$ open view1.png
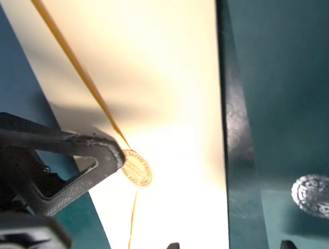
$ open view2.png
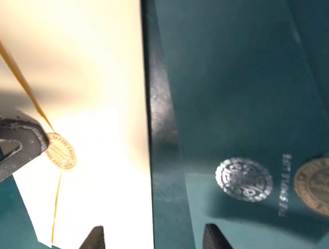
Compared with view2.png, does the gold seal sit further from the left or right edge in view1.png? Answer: left
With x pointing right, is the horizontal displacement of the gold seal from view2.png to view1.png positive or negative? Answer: positive
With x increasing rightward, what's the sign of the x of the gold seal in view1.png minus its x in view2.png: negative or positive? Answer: positive
